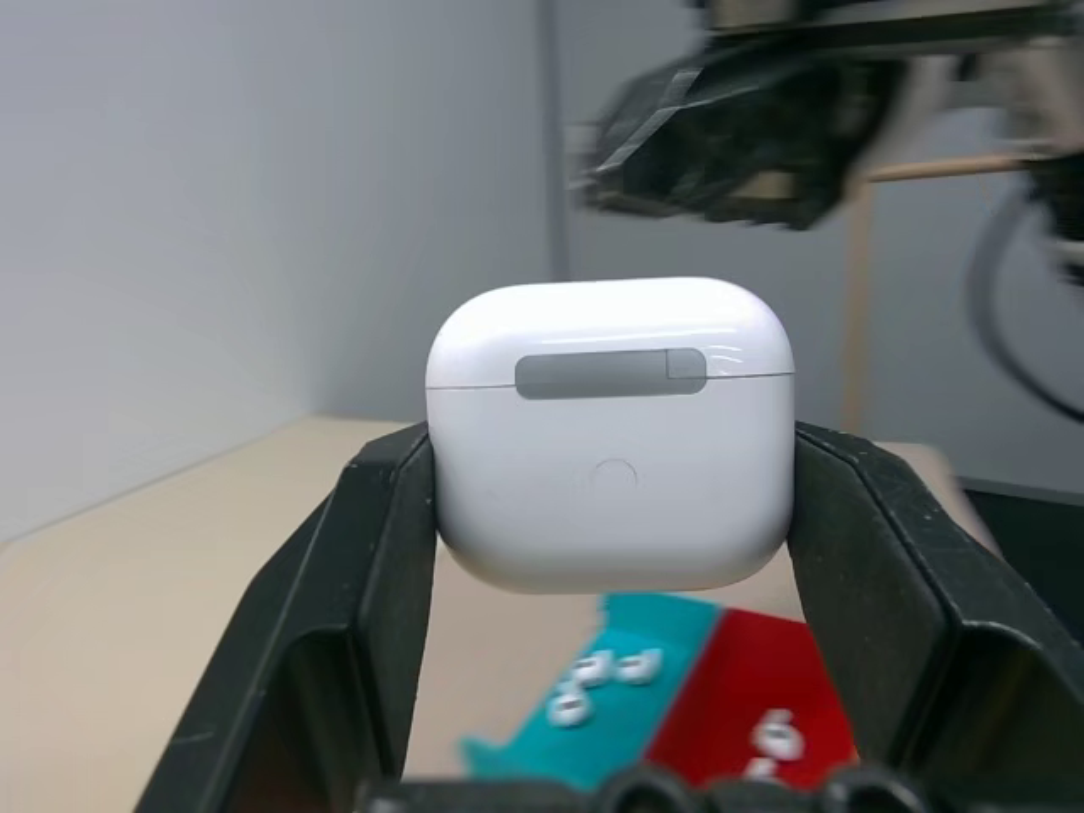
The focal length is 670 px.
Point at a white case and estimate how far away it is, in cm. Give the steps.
Pixel: (612, 419)
Opposite edges: (432, 441), (791, 430)
Size in the image = sqrt((791 - 432)^2 + (441 - 430)^2) = 359 px
Physical size ≈ 4.7 cm
Distance = focal length * physical size / size in the image = 670 * 4.7 / 359 = 8.8 cm
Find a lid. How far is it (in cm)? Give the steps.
Pixel: (600, 334)
Opposite edges: (434, 342), (785, 332)
Size in the image = sqrt((785 - 434)^2 + (342 - 332)^2) = 351 px
Physical size ≈ 4.5 cm
Distance = focal length * physical size / size in the image = 670 * 4.5 / 351 = 8.6 cm
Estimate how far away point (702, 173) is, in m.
0.118
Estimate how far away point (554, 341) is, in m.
0.086
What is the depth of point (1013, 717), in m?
0.059
